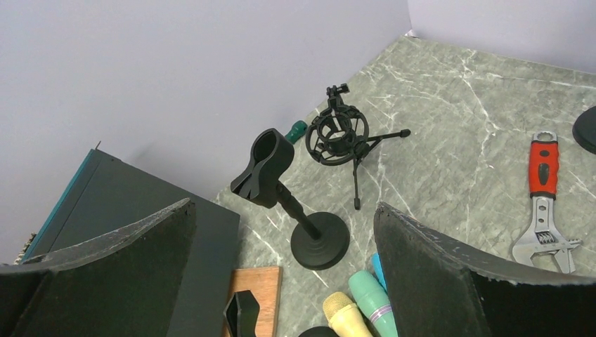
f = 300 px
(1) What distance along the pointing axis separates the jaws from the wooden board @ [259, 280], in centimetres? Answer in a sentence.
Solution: Projected onto the approach axis, the distance from the fingertips to the wooden board @ [259, 280] comes to 10.7 centimetres.
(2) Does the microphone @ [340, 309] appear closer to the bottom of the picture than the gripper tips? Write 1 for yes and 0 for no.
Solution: 1.
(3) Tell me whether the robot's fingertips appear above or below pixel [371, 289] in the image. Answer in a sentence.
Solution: The robot's fingertips appear above pixel [371, 289] in the image.
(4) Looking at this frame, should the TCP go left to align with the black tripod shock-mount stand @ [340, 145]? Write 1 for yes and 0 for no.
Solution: 0
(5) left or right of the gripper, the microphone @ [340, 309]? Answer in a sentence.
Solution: To center on the microphone @ [340, 309], the arm must translate right.
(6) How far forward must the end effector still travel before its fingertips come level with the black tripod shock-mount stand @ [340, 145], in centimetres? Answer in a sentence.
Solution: For the fingertips to be even with the black tripod shock-mount stand @ [340, 145], the arm must advance 22.1 centimetres.
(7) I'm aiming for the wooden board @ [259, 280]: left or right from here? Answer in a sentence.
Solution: With the gripper as reference, the wooden board @ [259, 280] sits to the left.
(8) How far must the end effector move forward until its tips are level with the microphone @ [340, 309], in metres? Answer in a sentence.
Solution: The fingertips would come level with the microphone @ [340, 309] after a forward move of 0.036 metres.
